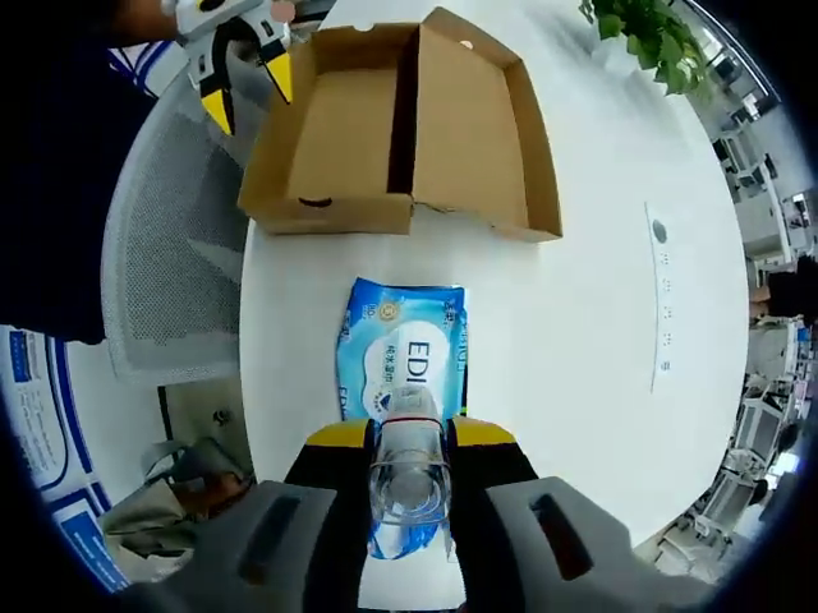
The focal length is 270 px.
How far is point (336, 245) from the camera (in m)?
0.28
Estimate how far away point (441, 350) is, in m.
0.23
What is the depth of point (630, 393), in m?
0.27
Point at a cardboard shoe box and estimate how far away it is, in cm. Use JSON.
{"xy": [407, 114], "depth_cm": 28.8}
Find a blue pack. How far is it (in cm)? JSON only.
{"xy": [401, 337], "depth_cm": 23.2}
